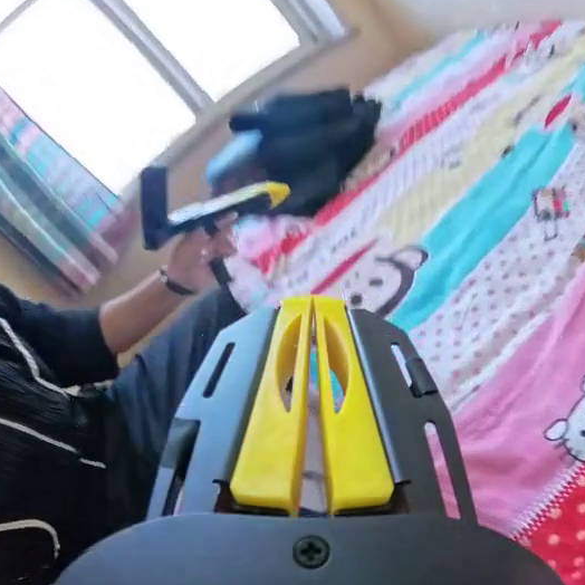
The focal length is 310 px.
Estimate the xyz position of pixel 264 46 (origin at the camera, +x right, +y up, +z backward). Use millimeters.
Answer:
(-181, 1423, -1511)

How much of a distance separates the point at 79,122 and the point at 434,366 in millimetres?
1919

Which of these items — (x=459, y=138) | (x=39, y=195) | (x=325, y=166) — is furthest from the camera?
(x=39, y=195)

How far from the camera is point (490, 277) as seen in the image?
289mm

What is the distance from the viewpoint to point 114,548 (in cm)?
4.0

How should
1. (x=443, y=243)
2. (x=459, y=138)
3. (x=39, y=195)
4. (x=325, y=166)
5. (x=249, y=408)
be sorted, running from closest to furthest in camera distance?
(x=249, y=408) → (x=443, y=243) → (x=459, y=138) → (x=325, y=166) → (x=39, y=195)

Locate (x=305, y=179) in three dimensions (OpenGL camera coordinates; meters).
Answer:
(0.030, 0.284, -0.764)

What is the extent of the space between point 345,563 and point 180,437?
0.047 meters

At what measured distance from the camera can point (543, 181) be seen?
35.6 cm

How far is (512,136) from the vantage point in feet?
1.515

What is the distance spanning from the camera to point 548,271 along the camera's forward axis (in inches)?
9.69

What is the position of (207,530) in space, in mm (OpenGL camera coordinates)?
(-16, -41, -44)

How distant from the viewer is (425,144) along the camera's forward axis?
62.2 centimetres

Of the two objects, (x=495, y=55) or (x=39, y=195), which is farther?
(x=39, y=195)

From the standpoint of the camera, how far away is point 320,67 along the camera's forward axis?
150.9 centimetres

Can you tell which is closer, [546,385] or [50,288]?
[546,385]

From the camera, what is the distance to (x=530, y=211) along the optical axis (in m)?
0.322

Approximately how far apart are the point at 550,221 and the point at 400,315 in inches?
8.71

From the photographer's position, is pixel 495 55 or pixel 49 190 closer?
pixel 495 55

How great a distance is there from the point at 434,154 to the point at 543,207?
30.8cm

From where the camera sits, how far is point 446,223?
1.307ft

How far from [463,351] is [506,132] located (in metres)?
0.497

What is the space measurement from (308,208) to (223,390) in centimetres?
67.5
